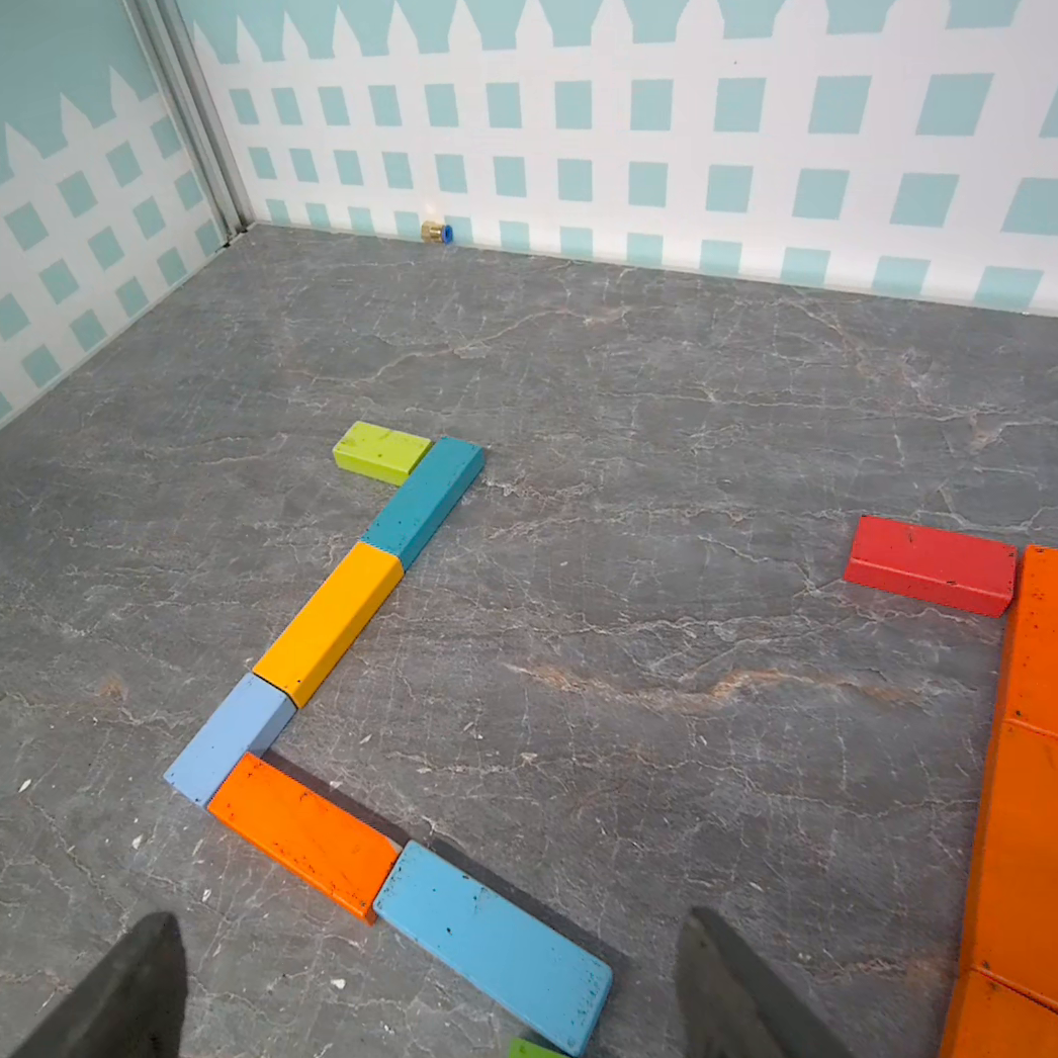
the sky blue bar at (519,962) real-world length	86 mm
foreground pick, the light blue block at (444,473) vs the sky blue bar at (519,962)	The sky blue bar
